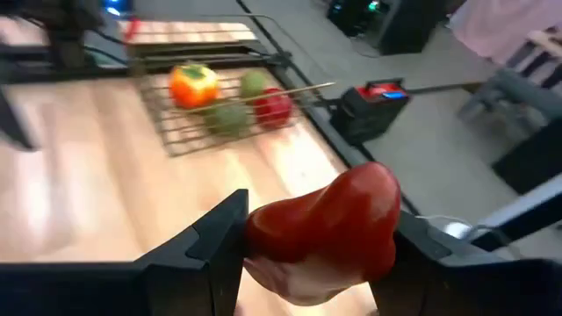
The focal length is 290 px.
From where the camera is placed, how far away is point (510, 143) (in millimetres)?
2754

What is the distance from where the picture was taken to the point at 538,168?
2.101 meters

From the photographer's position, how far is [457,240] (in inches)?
2.63

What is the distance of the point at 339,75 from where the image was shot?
8.142 feet

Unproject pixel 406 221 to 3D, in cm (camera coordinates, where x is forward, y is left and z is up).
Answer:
(7.7, -3.4, -1.8)

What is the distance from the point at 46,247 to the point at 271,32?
2615mm

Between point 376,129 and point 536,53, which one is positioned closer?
point 376,129

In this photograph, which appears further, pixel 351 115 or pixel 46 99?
pixel 351 115

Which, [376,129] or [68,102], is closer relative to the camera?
[68,102]

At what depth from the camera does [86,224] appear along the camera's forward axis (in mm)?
327

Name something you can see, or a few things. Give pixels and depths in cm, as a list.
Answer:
- long red pepper (327,230): 7.0 cm

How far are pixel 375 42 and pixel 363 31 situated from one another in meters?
0.187

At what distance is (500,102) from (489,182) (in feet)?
3.403

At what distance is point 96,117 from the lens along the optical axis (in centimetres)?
42.3

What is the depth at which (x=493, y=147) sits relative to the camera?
2601 mm

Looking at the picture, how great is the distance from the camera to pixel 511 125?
109.11 inches

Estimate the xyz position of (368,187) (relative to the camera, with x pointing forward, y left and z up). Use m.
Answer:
(0.068, -0.021, -0.007)

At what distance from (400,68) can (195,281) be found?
3.397 m
